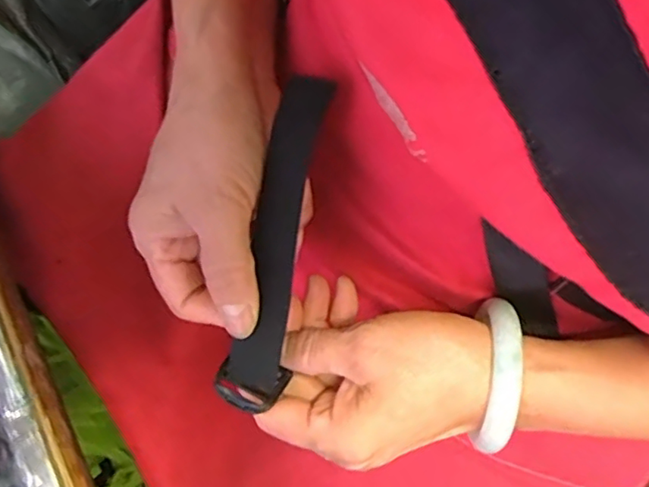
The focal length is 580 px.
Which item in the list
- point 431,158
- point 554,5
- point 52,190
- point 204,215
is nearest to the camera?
point 554,5

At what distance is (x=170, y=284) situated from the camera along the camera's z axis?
27.1cm

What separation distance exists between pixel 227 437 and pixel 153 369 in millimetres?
82

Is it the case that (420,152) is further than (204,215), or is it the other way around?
(204,215)

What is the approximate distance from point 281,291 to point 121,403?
243 millimetres

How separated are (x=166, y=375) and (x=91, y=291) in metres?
0.087

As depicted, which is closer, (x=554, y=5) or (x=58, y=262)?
(x=554, y=5)

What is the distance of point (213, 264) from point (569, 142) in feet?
0.485

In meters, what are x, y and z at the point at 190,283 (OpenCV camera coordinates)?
(-0.063, 0.019, 0.274)

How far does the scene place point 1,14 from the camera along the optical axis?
72.5 cm

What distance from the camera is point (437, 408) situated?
0.247 metres

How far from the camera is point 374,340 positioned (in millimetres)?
253

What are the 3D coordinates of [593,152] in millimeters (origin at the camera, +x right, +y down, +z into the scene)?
(84, -28, 181)

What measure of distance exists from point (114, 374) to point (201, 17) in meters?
0.293

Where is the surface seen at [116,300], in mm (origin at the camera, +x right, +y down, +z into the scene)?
(-159, 44, 442)

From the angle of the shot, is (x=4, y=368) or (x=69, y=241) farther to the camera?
(x=69, y=241)

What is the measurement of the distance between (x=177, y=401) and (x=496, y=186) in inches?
12.09

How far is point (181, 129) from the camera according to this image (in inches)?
9.65

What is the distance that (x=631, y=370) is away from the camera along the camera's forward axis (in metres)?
0.246

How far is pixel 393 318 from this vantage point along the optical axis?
0.258 m

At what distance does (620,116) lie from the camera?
0.171 m

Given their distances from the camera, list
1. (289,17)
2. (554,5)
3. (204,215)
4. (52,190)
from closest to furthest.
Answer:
(554,5)
(204,215)
(289,17)
(52,190)

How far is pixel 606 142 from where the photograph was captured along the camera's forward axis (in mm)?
177
